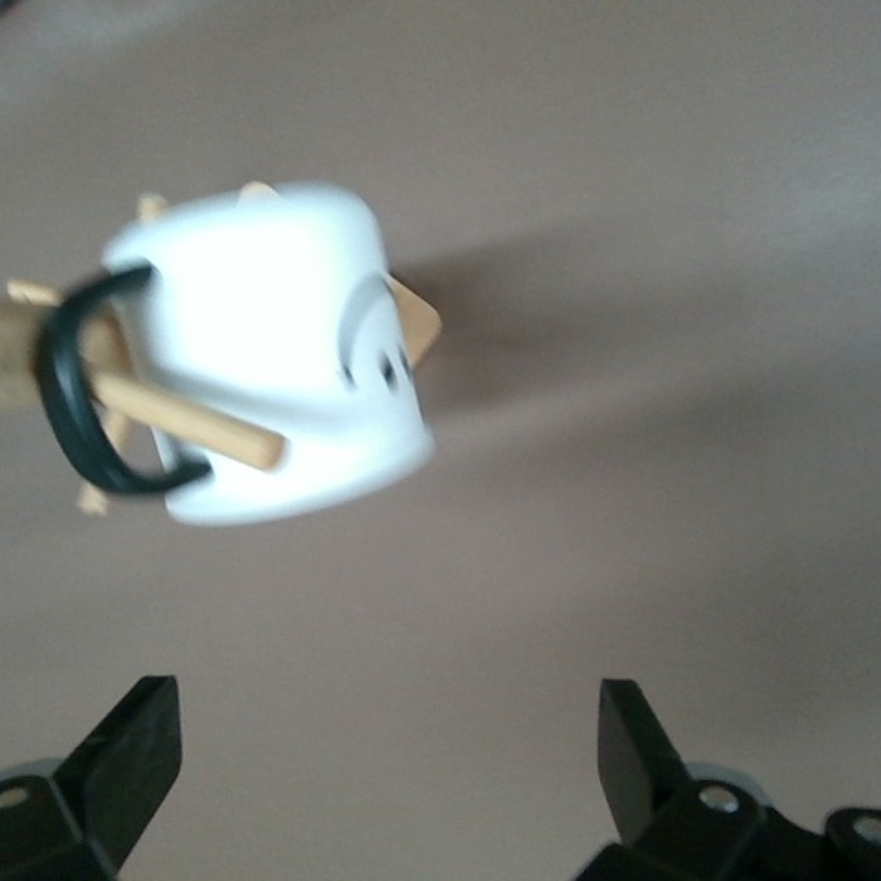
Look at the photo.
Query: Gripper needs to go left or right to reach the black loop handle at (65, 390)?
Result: left
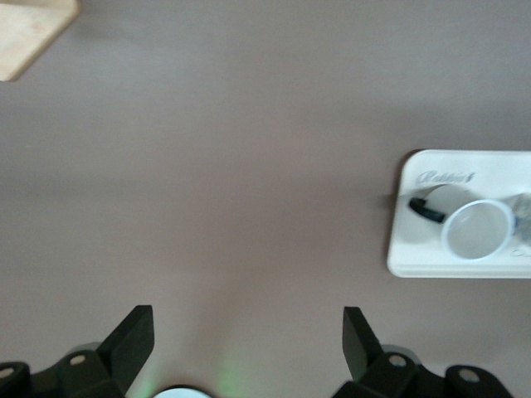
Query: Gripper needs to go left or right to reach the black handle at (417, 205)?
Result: right
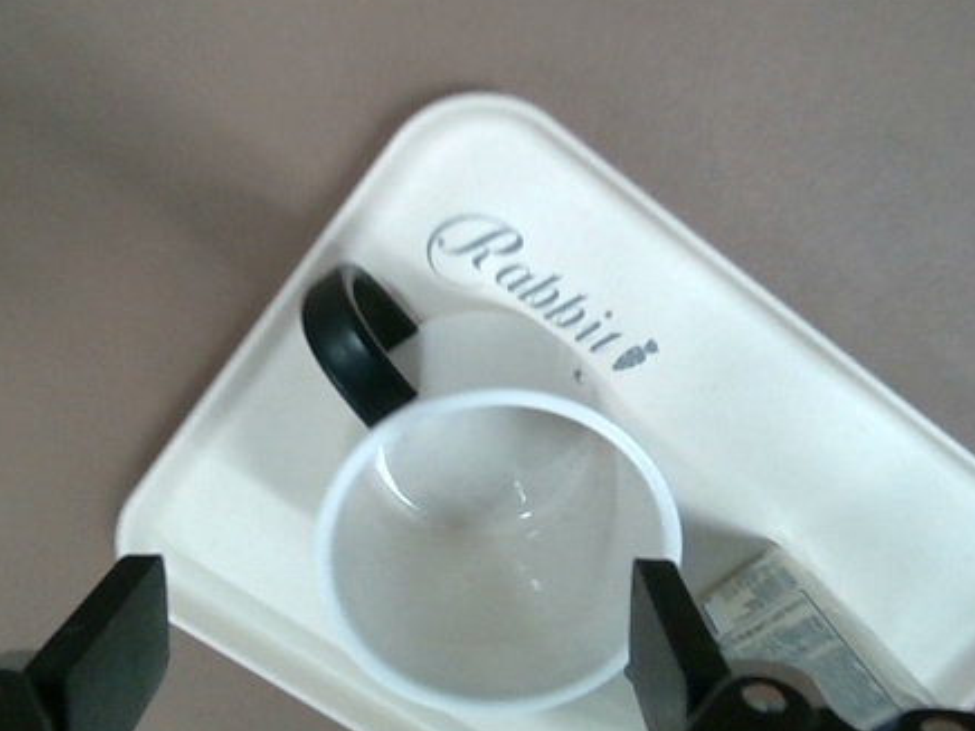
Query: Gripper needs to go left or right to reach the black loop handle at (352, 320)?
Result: left
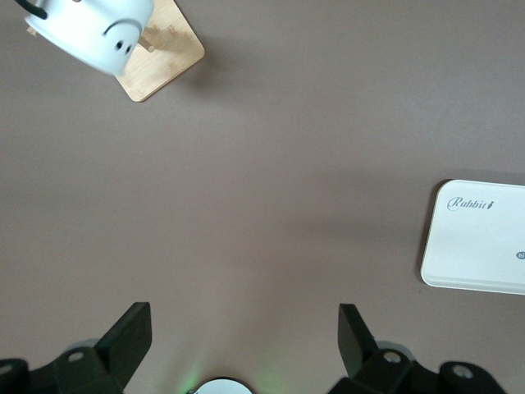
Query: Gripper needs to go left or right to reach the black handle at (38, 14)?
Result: left
